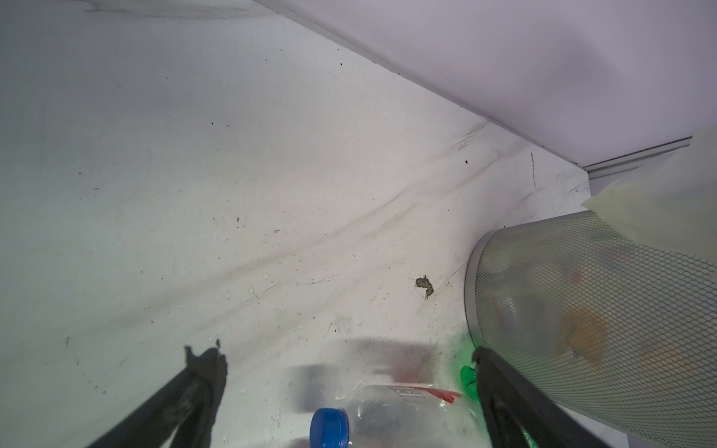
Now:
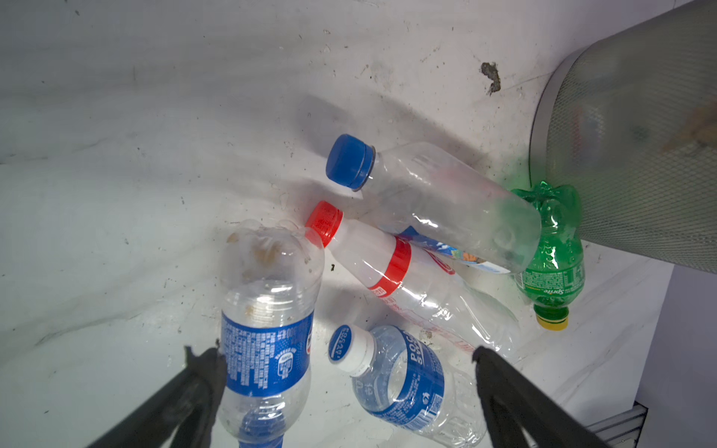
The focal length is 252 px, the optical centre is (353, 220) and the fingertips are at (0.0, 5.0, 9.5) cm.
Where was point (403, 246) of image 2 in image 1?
out of view
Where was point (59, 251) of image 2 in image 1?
out of view
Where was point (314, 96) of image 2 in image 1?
[293, 366]
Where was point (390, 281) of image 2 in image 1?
out of view
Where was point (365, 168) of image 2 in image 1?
[343, 437]
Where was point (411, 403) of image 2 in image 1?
out of view
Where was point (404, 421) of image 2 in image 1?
out of view
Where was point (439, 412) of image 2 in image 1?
out of view
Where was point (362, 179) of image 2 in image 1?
[343, 446]
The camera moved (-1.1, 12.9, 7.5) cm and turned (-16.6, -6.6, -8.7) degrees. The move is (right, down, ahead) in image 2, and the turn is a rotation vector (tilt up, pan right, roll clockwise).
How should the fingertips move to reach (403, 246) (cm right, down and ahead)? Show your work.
Match in image 1: out of view, so can't triangulate
Depth by eye ≈ 19.0 cm
Right of the camera ≈ 3.8 cm
Down from the camera ≈ 1.8 cm
Offset = (right, down, depth) - fingertips = (3.8, 1.8, 19.0) - (0.0, 5.0, 9.5) = (3.8, -3.2, 9.5) cm
If I closed now, would that point be between the fingertips? no
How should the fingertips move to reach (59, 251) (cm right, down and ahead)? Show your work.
Match in image 1: out of view, so can't triangulate
Depth by eye ≈ 14.2 cm
Right of the camera ≈ -16.6 cm
Down from the camera ≈ 1.6 cm
Offset = (right, down, depth) - fingertips = (-16.6, 1.6, 14.2) - (0.0, 5.0, 9.5) = (-16.6, -3.4, 4.7) cm
If I closed now, would that point be between the fingertips? no
